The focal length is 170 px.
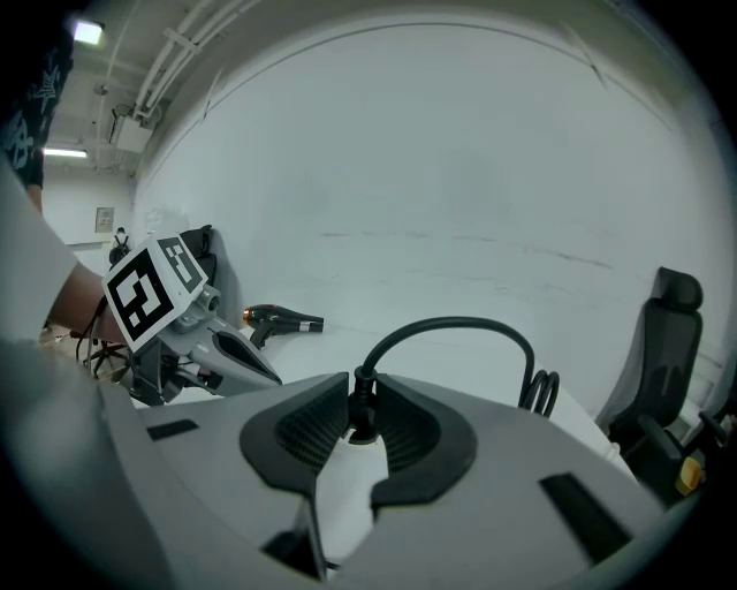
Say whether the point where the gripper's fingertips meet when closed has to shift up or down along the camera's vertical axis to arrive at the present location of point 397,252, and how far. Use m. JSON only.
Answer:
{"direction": "up", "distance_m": 0.162}

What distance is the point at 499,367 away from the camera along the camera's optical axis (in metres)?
0.36

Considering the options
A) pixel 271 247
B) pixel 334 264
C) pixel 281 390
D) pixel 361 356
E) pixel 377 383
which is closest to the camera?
pixel 281 390

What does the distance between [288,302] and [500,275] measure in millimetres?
697

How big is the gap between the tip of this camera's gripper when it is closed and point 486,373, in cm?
38.6

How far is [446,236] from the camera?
43.6 cm

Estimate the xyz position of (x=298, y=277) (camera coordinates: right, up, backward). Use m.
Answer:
(-0.242, 0.051, -0.584)

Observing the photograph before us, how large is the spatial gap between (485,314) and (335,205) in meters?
0.55

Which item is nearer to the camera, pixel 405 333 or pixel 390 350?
pixel 405 333

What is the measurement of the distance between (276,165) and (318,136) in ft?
0.64

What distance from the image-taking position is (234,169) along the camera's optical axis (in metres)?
0.60

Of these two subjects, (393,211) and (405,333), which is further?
(393,211)

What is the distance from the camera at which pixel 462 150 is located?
37.4 centimetres

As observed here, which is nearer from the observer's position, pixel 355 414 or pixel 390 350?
pixel 355 414

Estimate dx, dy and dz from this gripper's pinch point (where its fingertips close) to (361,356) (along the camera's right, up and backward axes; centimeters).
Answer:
(-1.0, -10.5, -30.2)

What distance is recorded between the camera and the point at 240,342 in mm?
168

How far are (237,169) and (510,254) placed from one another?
111.5 centimetres

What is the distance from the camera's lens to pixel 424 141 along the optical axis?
39.7cm

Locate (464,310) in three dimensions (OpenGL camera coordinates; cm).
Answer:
(27.3, -5.3, -45.3)

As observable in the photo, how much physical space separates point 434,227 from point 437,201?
7.4 cm

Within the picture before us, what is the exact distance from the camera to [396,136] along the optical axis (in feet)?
1.36

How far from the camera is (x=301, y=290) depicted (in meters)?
0.59

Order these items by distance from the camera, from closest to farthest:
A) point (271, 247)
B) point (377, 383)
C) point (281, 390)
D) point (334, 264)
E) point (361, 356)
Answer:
point (281, 390)
point (377, 383)
point (361, 356)
point (334, 264)
point (271, 247)

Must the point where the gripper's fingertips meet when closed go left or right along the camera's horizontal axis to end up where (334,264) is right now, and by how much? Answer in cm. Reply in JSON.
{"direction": "left", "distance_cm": 9.8}

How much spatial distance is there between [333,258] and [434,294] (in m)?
0.32

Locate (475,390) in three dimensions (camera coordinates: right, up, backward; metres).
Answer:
(0.214, -0.196, -0.288)

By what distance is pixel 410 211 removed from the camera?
0.45 meters
